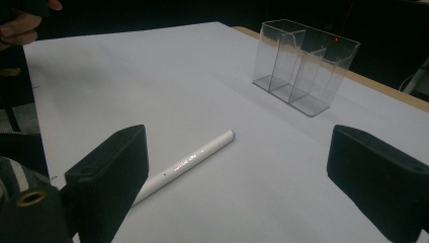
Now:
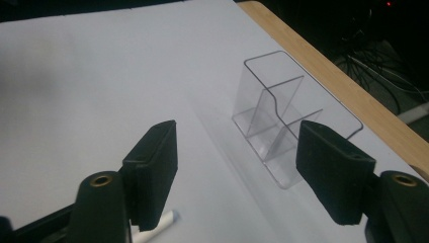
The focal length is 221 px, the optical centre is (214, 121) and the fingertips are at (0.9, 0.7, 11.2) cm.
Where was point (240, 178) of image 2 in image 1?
[274, 114]
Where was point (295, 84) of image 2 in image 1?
[303, 36]
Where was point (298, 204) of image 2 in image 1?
[327, 124]
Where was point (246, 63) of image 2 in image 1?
[264, 24]
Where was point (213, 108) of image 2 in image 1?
[235, 79]
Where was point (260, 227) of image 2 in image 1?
[303, 139]
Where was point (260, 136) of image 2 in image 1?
[280, 90]
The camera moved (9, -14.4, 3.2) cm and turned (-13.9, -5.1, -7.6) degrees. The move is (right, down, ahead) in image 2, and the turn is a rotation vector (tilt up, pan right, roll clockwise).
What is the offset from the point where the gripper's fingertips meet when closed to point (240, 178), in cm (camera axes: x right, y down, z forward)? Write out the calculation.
In image 1: (274, 114)
Lens distortion: small
Without the rotation = (274, 114) rotated by (13.9, 5.1, 7.6) degrees = (302, 68)
Parallax in y = 68 − 178 = -110 px
Pixels from centre = 68 − 121 = -53 px
Depth = (focal length × move down − pixels from centre × move ahead) ÷ parallax = (221 × (-14.4) − (-53) × 3.2) ÷ (-110) = (-3182.4 − (-169.6)) ÷ (-110) = -3012.8 ÷ (-110) = 27.4 cm
Right of the camera = (x − centre x) × depth ÷ focal length = (240 − 214) × 27.4 ÷ 221 = 3.2 cm
Down from the camera = (y − centre y) × depth ÷ focal length = (178 − 121) × 27.4 ÷ 221 = 7.1 cm
From the fingertips = (right, down, depth) − fingertips = (3.2, 7.1, 27.4) − (0.9, 0.7, 11.2) = (2.3, 6.4, 16.2) cm
Would the fingertips close on that exact spot? no
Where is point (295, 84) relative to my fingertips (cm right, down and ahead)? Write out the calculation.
In image 1: (303, 36)
Lens distortion: small
Without the rotation = (303, 36) rotated by (13.9, 5.1, 7.6) degrees = (357, -22)
Parallax in y = -22 − 84 = -106 px
Pixels from centre = -22 − 121 = -143 px
Depth = (focal length × move down − pixels from centre × move ahead) ÷ parallax = (221 × (-14.4) − (-143) × 3.2) ÷ (-106) = (-3182.4 − (-457.6)) ÷ (-106) = -2724.8 ÷ (-106) = 25.7 cm
Right of the camera ≈ 9.6 cm
Down from the camera ≈ -4.3 cm
From the fingertips = (right, down, depth) − fingertips = (9.6, -4.3, 25.7) − (0.9, 0.7, 11.2) = (8.7, -5.0, 14.5) cm
Would the fingertips close on that exact spot? no
